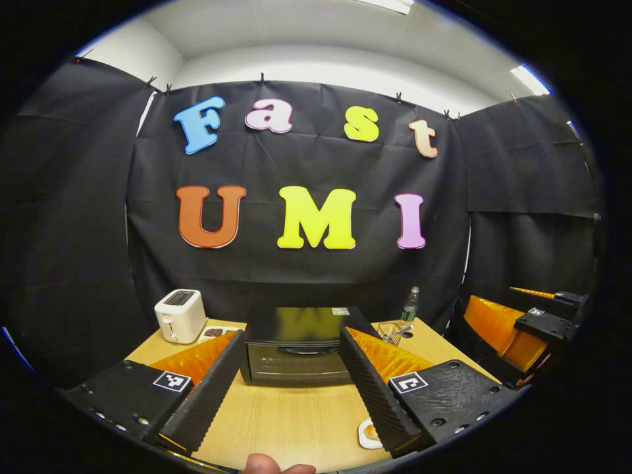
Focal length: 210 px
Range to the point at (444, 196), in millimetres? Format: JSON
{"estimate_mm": 905}
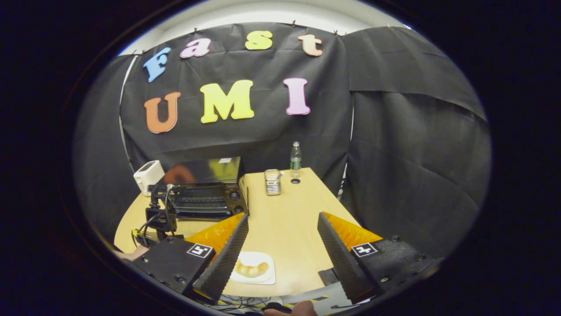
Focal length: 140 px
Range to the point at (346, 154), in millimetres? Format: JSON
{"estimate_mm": 1156}
